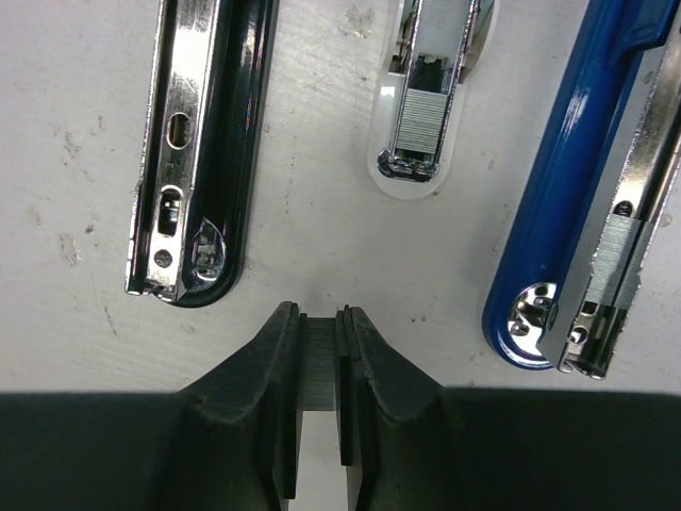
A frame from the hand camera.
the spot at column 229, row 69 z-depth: 13cm.
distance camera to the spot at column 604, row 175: 14cm.
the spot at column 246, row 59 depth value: 14cm.
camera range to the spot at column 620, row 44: 14cm.
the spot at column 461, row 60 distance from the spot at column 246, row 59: 6cm.
